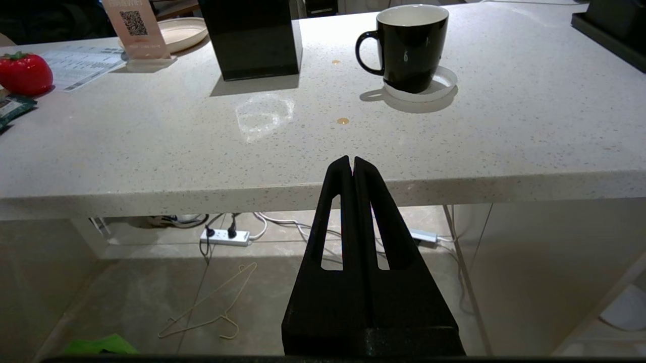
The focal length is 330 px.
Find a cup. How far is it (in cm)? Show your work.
Pixel: (411, 45)
Edges: (362, 34), (442, 53)
Apparent size = √((442 - 362)² + (53 - 34)²) = 82 px
Actual size ≈ 10.8 cm
Distance from the camera = focal length · actual size / apparent size = 330 · 10.8 / 82 = 43.5 cm
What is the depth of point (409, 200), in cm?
33.7
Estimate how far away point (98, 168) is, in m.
0.371
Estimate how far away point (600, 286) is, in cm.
47.1
